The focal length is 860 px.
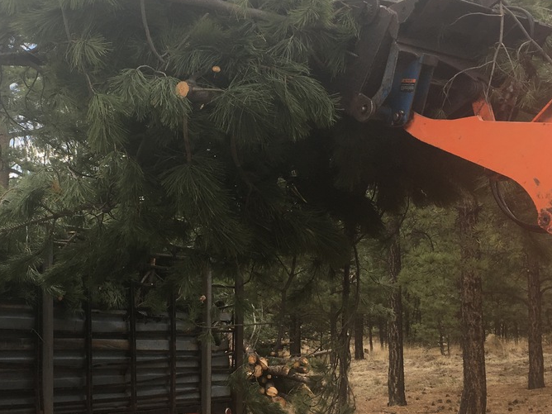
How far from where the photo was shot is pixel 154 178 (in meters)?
4.84

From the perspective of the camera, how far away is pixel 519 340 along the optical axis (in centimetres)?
3553

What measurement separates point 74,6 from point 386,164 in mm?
2230

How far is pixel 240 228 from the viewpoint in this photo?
4.95 meters

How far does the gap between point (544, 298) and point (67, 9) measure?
18607mm

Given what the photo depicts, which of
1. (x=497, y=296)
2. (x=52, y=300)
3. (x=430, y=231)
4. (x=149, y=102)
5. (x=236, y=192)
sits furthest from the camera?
(x=497, y=296)

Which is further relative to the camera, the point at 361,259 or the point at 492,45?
the point at 361,259

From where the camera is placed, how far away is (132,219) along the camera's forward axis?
502cm

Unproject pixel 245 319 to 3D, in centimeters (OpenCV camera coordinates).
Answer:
(-32, 114, 864)

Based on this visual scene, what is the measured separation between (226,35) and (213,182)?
0.80 m

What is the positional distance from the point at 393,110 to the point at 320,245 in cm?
127

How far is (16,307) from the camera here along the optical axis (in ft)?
20.4

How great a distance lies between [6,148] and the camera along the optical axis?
7.02 m

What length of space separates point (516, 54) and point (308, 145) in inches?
53.1

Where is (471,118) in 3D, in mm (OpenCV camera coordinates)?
(927, -420, 4263)

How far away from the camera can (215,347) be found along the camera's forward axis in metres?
8.30

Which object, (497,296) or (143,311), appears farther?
(497,296)

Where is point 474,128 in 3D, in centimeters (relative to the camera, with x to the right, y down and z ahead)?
(93, -37, 422)

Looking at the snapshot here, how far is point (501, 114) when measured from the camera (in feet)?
16.2

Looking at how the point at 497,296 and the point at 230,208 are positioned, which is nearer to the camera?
the point at 230,208

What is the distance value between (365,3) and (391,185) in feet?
4.82

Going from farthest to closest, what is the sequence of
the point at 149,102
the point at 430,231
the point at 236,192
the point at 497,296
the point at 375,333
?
1. the point at 375,333
2. the point at 497,296
3. the point at 430,231
4. the point at 236,192
5. the point at 149,102

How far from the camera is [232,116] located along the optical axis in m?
4.49
